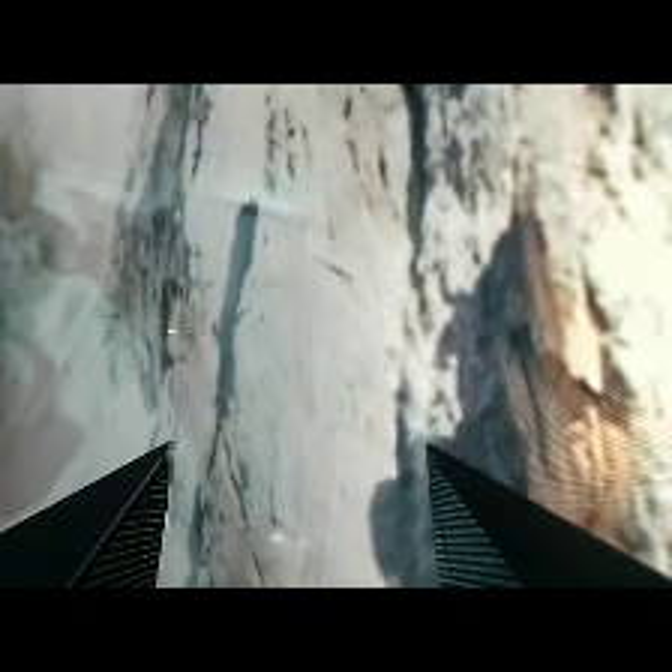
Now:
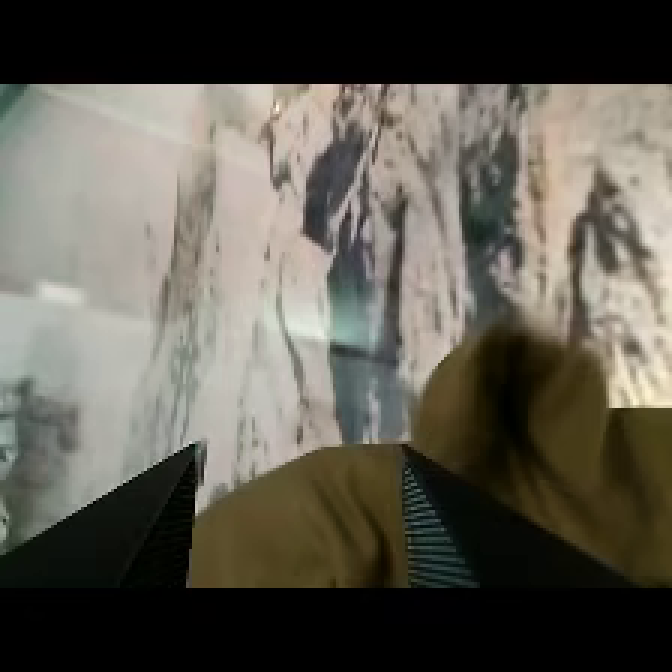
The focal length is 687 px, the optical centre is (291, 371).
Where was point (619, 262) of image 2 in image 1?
out of view
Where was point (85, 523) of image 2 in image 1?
on the gripper
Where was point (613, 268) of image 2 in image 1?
out of view
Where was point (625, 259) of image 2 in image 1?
out of view
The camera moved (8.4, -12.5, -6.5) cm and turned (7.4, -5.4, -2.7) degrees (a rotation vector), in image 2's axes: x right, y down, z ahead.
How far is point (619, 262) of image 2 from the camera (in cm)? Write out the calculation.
Same point in image 1: out of view, so can't triangulate
Depth by eye ≈ 26.3 cm
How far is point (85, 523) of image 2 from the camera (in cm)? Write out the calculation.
Same point in image 1: it moves with the camera, so can't triangulate
Depth by eye ≈ 8.6 cm
